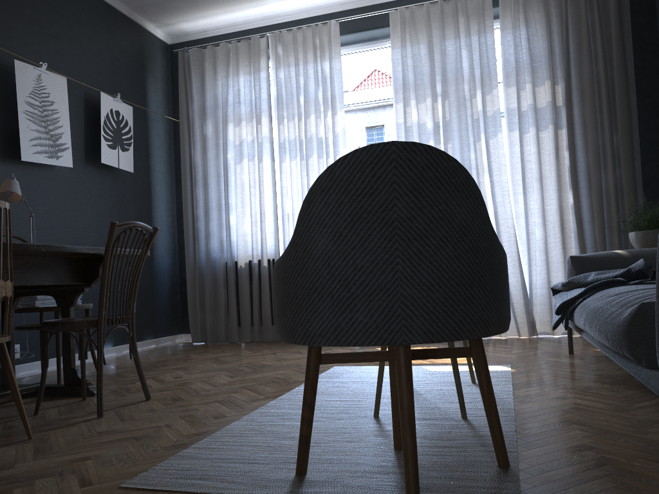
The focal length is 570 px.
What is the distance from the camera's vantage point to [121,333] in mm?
4701

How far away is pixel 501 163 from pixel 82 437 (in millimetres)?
3627

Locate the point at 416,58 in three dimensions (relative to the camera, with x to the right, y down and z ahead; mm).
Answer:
(722, -1639, 4723)

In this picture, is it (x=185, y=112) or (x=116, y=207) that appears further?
(x=185, y=112)

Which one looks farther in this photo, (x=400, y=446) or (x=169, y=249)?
(x=169, y=249)

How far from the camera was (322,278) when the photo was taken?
135 cm

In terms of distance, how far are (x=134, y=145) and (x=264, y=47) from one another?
1.46m

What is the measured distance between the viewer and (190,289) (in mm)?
5313

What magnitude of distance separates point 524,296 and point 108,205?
11.1ft

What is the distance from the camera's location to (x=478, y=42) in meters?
4.64

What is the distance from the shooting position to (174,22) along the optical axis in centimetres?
533

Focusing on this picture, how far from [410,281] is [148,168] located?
4413mm

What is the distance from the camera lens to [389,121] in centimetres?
522

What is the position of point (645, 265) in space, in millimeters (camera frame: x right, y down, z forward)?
(1432, 45, 2589)

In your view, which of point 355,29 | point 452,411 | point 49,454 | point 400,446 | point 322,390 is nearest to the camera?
point 400,446

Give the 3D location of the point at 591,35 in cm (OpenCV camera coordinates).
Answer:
(201, -169, 438)

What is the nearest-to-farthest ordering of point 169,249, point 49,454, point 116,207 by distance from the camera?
point 49,454, point 116,207, point 169,249

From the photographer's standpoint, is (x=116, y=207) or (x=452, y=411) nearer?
(x=452, y=411)

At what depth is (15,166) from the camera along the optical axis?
377cm

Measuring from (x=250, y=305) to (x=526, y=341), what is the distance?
2383 mm

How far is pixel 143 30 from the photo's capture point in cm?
527

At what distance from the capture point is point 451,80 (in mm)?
4679

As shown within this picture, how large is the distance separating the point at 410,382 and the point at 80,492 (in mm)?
900
